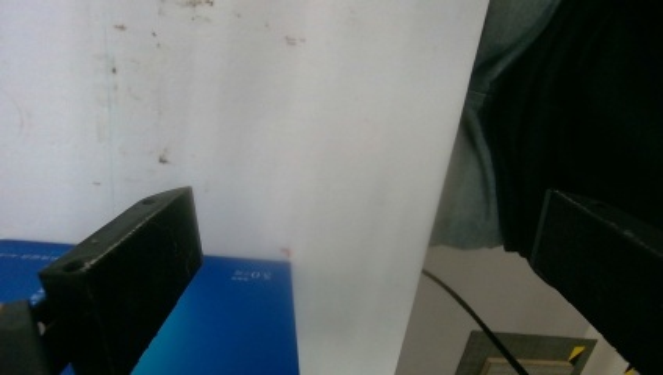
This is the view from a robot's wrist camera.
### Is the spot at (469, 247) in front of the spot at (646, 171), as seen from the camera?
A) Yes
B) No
B)

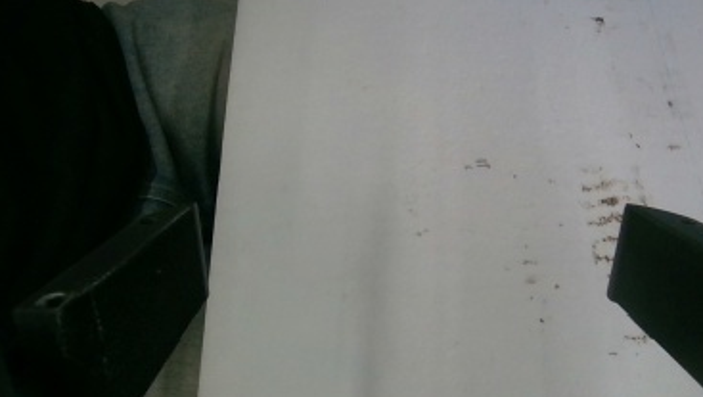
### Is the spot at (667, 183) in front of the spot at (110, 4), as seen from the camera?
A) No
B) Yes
B)

